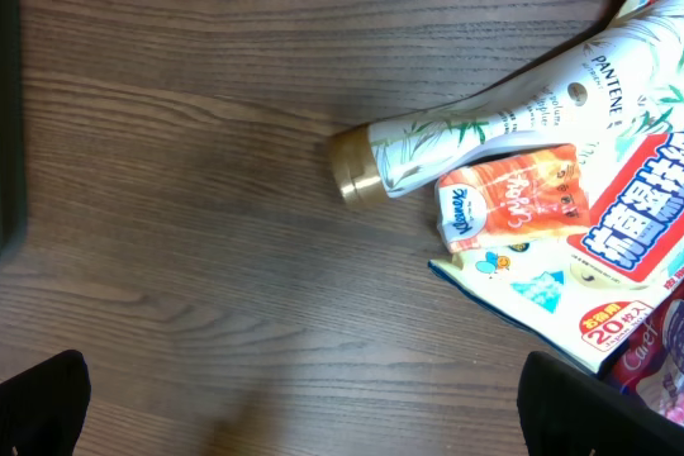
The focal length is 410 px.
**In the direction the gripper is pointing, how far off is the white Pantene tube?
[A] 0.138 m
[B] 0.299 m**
[A] 0.138 m

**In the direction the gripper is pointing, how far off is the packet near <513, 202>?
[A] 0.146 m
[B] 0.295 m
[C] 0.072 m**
[A] 0.146 m

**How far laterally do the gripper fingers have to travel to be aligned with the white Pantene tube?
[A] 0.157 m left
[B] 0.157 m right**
[B] 0.157 m right

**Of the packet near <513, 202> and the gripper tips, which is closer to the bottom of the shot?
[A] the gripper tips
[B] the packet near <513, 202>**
[A] the gripper tips

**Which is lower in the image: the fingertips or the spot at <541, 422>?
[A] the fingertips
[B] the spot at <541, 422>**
[B] the spot at <541, 422>

